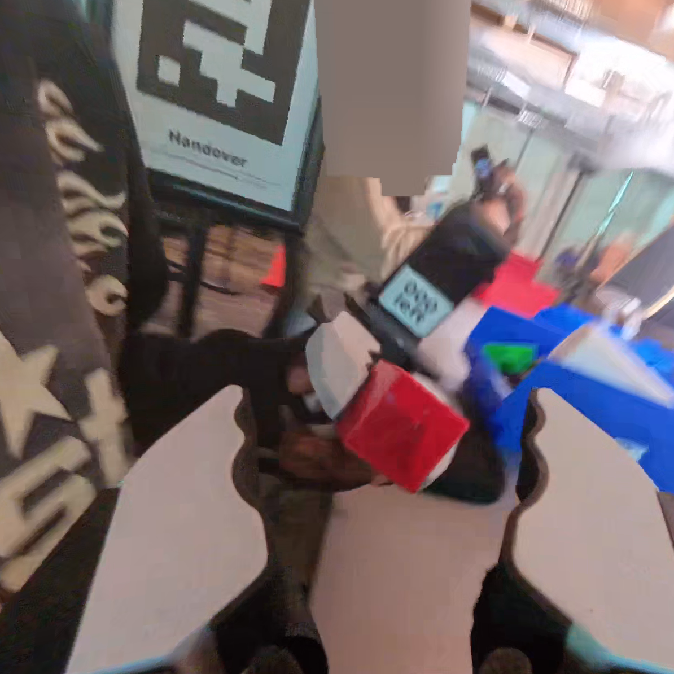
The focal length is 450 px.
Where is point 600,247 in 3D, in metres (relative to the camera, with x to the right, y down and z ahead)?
(2.625, -0.856, 4.405)

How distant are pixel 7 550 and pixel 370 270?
34.86 inches

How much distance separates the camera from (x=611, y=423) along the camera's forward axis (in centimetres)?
41.0

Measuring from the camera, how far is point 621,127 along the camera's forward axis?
4.88m

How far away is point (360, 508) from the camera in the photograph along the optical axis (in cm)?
28.8

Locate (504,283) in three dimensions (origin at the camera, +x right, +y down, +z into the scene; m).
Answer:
(0.525, -0.155, 1.394)

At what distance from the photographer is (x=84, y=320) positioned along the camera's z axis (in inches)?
10.24

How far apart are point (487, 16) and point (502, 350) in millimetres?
5686

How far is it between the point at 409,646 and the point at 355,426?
133mm

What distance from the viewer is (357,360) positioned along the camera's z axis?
0.588ft

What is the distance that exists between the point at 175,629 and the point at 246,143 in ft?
1.91

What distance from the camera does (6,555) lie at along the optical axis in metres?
0.19

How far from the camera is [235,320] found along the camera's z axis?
107.64 inches

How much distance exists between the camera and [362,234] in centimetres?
101.3

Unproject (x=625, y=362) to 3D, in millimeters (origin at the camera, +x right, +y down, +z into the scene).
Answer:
(306, 27, 447)

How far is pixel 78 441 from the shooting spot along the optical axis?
0.24 metres

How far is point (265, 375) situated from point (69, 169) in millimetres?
159
